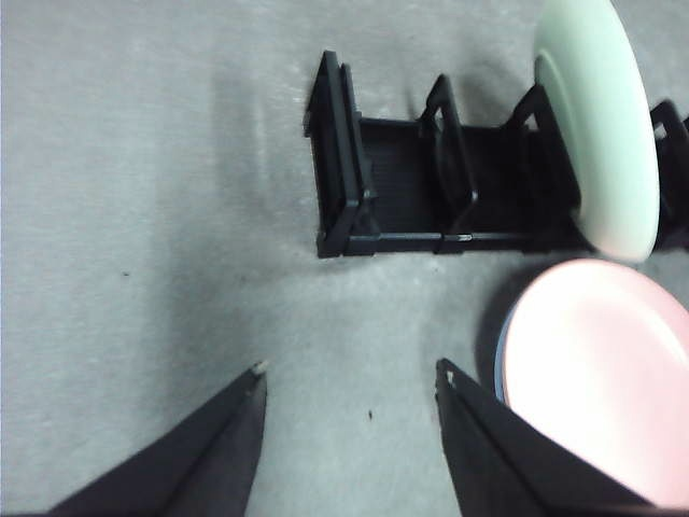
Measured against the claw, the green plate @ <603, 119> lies right.
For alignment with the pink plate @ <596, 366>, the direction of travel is right.
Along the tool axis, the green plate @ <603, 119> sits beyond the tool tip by 17.5 centimeters.
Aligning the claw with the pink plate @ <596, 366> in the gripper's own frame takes 18.5 centimeters right and 13.7 centimeters down.
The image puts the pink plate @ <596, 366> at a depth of 37.5 centimeters.
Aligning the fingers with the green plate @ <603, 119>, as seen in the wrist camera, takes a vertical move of 4.9 centimeters up.
